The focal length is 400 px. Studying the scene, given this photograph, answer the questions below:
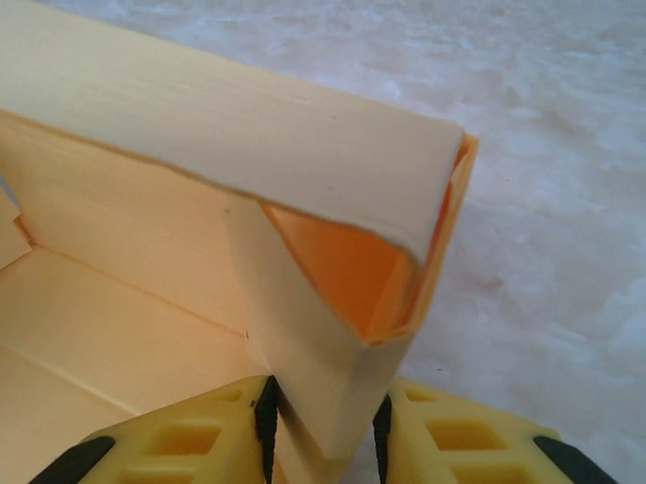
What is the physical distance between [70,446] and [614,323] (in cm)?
20.2

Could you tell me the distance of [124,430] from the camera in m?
0.066

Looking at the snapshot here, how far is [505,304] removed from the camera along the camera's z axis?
16.0cm

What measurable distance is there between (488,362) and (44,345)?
0.160 m

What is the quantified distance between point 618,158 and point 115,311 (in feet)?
0.854

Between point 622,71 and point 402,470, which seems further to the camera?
point 622,71

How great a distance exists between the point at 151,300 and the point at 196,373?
0.035m

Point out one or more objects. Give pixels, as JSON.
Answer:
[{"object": "paper box", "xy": [202, 131]}]

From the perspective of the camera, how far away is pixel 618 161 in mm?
215

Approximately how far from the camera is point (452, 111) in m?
0.233

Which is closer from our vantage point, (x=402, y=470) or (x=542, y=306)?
(x=402, y=470)

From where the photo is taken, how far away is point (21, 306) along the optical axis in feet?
0.483

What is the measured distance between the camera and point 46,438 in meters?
0.124

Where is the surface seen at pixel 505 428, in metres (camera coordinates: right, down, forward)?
(0.030, 0.030, 0.066)

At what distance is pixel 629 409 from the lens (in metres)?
0.138

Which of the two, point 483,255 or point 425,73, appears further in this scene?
point 425,73

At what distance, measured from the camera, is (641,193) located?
0.663ft

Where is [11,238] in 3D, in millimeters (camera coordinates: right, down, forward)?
(-119, -3, 150)
